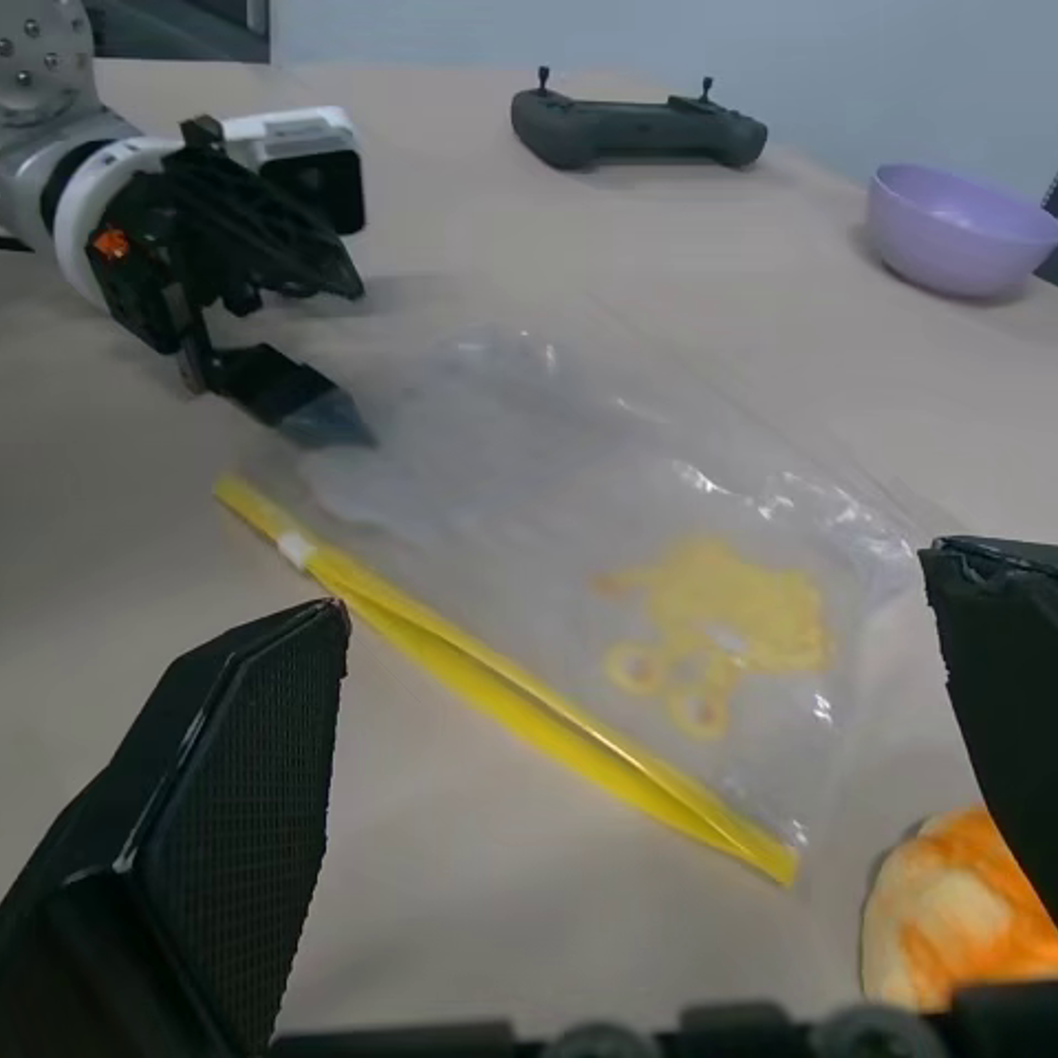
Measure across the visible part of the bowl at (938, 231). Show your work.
Real span ≈ 11.8 cm
Edge pixels: (867, 209), (1041, 264)
Apparent span = √((1041 − 867)² + (264 − 209)²) = 182 px
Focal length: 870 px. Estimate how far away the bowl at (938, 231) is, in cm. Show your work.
Distance from the camera = focal length × real span ÷ apparent span = 870 × 11.8 ÷ 182 = 56.4 cm
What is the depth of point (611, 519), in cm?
33.1
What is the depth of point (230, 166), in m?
0.300
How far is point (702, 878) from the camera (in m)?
0.227
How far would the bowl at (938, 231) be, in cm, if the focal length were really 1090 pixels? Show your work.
Distance from the camera = focal length × real span ÷ apparent span = 1090 × 11.8 ÷ 182 = 70.7 cm
